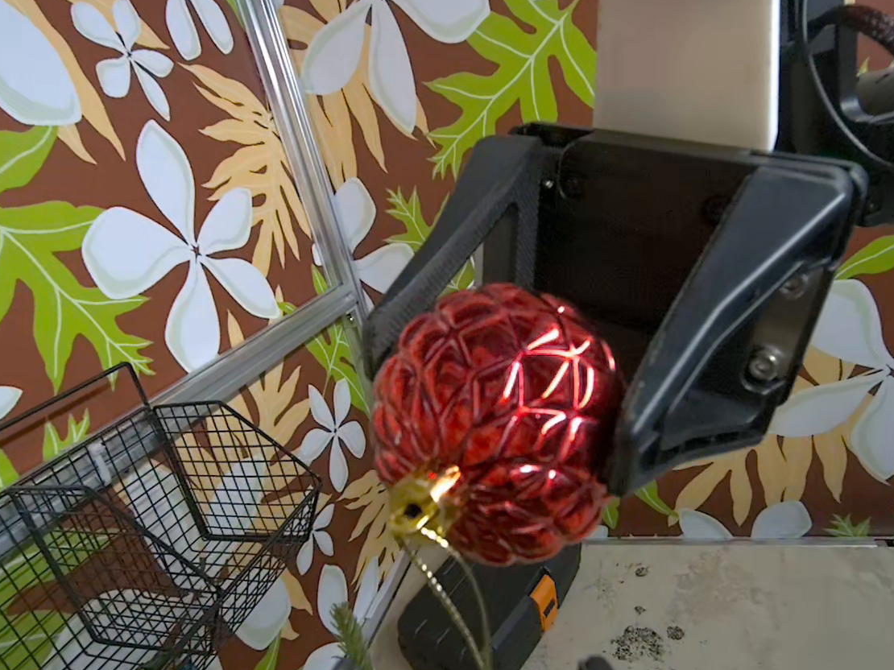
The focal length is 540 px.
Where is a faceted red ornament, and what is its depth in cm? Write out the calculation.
Location: (502, 383)
Edge pixels: (474, 557), (513, 285)
Apparent size = sqrt((513 - 474)^2 + (557 - 285)^2) = 275 px
Physical size ≈ 5.0 cm
Depth = focal length * physical size / apparent size = 540 * 5.0 / 275 = 9.8 cm
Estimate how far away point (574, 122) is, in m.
0.604
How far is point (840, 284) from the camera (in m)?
0.591
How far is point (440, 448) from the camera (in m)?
0.094
